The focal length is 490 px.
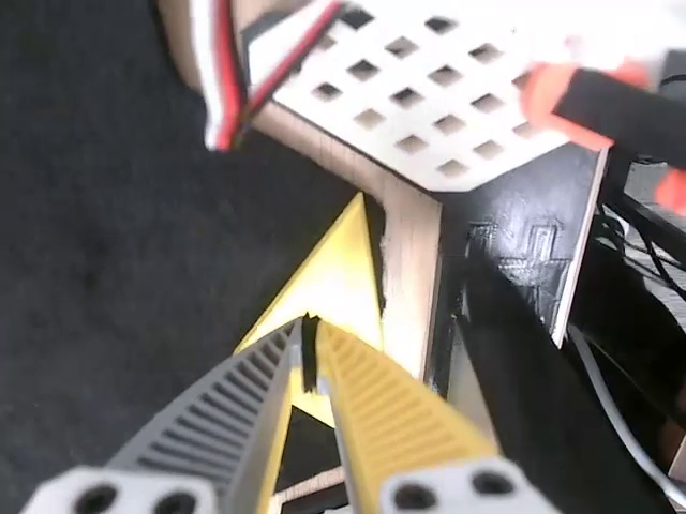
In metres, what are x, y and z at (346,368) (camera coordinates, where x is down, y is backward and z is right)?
(0.026, -0.108, 0.003)

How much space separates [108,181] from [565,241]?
0.124 m

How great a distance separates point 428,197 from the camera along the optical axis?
0.426 ft

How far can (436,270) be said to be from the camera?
0.142m

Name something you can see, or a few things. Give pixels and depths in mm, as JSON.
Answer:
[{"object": "yellow triangle", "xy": [338, 269], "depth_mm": 137}, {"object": "wooden block", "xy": [413, 278], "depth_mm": 142}]

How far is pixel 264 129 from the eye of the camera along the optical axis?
12.2cm

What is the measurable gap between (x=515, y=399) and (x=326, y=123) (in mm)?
72

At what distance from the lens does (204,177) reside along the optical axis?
5.05 inches

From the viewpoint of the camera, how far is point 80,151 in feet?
0.414

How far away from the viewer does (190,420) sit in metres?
0.091

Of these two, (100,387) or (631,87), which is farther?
(100,387)

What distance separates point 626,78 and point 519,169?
0.034m

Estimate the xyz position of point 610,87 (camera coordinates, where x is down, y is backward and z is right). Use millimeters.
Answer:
(-31, -92, 53)

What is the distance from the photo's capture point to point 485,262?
137 mm

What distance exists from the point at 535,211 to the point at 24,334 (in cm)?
15.9

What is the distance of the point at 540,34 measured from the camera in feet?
0.307

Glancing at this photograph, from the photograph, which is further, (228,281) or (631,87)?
(228,281)
